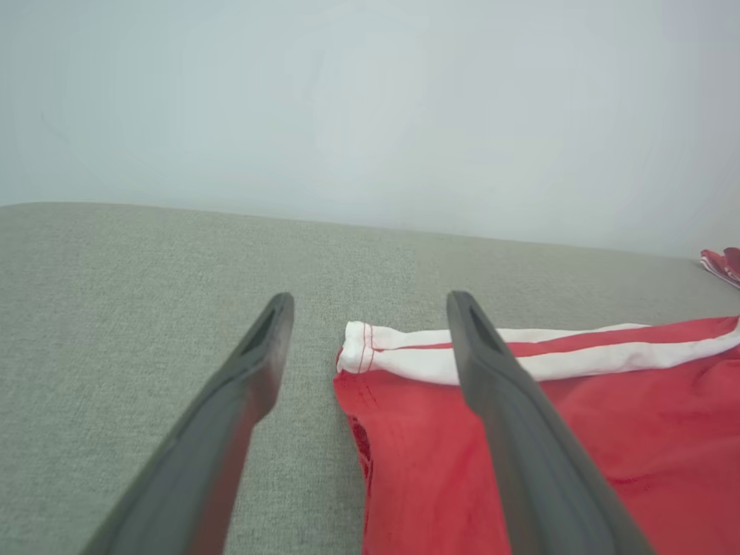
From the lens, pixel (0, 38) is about 39.7 cm away.
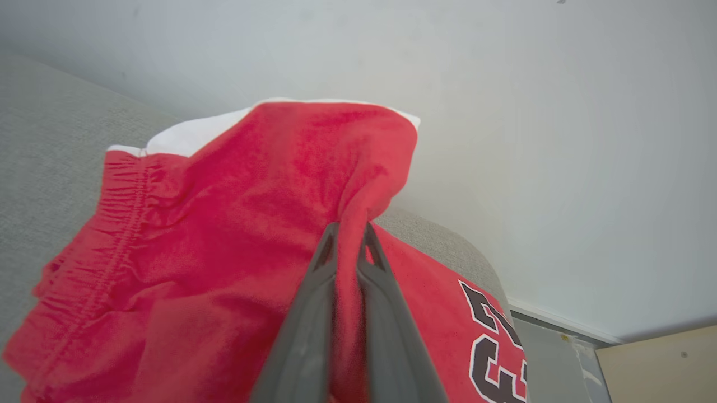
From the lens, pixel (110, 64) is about 34.6 cm away.
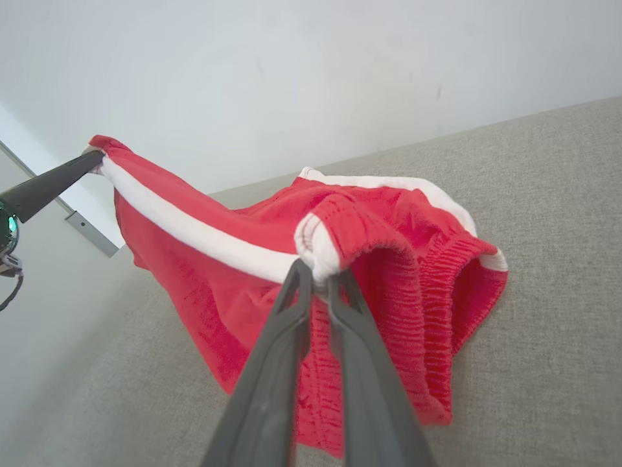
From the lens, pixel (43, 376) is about 32.5 cm away.
